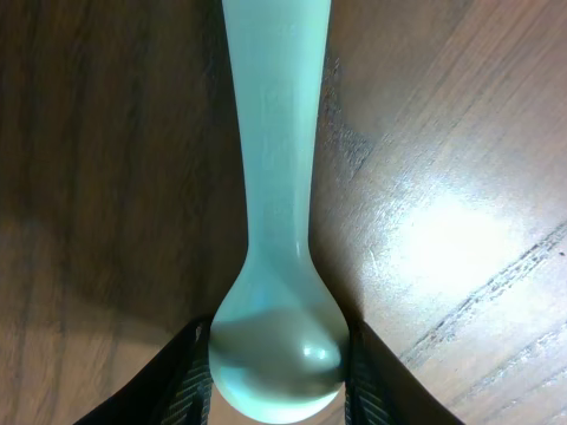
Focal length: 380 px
Quick one: depth of the pale spoon seen at (277, 177), in cm?
approx. 7.2 centimeters

Camera-to-pixel (487, 327) range, in cm?
approx. 9.6 centimeters

i need the depth for pixel (163, 195)
(in cm)
approx. 7.9 centimeters

In this picture, how far from the camera is pixel (191, 20), in cm?
approx. 6.5 centimeters

Is pixel (170, 112) less than 3.7 centimeters out from the lens?
no

